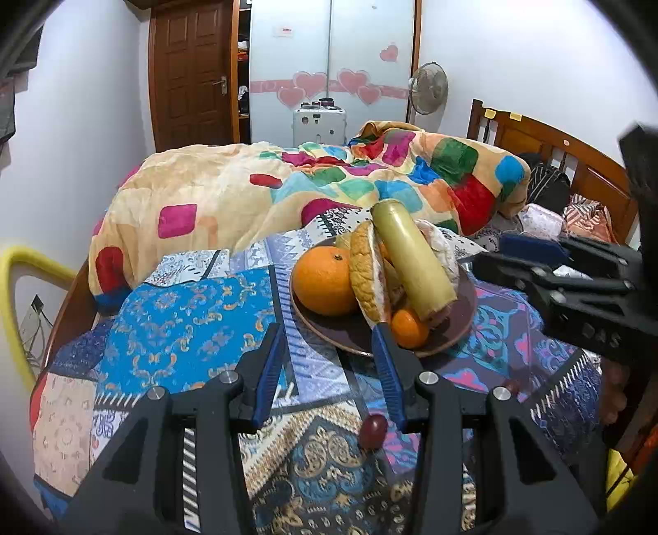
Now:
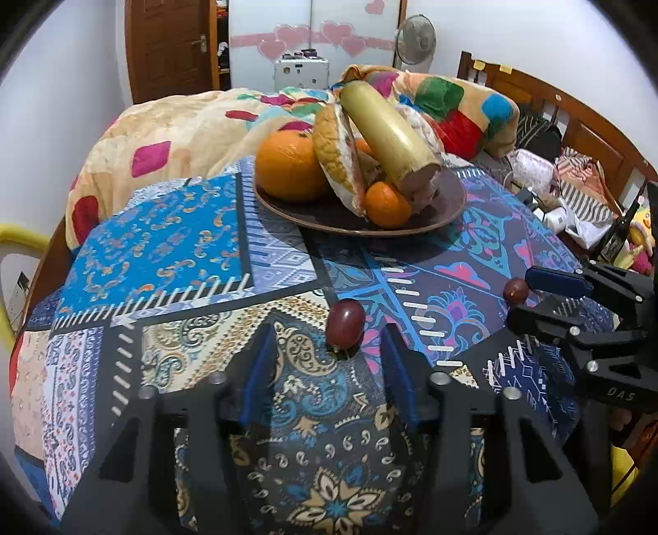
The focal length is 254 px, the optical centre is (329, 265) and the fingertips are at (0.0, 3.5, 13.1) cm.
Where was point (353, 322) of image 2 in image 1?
[379, 430]
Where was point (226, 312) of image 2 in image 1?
[278, 416]
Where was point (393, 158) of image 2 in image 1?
[418, 294]
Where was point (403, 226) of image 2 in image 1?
[421, 348]
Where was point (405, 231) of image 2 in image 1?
[423, 352]
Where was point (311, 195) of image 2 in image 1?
[344, 312]
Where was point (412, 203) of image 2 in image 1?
[430, 324]
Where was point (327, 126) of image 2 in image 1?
[363, 261]
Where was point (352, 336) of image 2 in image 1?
[377, 440]
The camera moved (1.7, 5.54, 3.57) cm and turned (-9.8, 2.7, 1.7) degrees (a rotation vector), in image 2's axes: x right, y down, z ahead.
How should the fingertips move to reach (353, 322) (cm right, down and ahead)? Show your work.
Same point in image 1: (379, 430)
Lens distortion: too large to triangulate
Depth ≈ 11.6 cm
Right of the camera = (x - centre x) · depth / focal length = (353 - 329) · 11.6 / 254 = 1.1 cm
Down from the camera = (y - centre y) · depth / focal length = (322 - 265) · 11.6 / 254 = 2.6 cm
From the fingertips = (right, down, depth) - fingertips = (1.1, 2.6, 11.6) - (0.0, 3.5, 13.1) = (1.1, -0.9, -1.5) cm
Would closing now pinch that exact spot? maybe
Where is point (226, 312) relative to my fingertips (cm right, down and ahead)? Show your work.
Same point in image 1: (278, 416)
Lens distortion: too large to triangulate
Depth ≈ 13.5 cm
Right of the camera ≈ -5.9 cm
Down from the camera ≈ 2.7 cm
From the fingertips = (right, down, depth) - fingertips = (-5.9, 2.7, 13.5) - (0.0, 3.5, 13.1) = (-5.9, -0.8, 0.4) cm
Would closing now pinch that exact spot? no
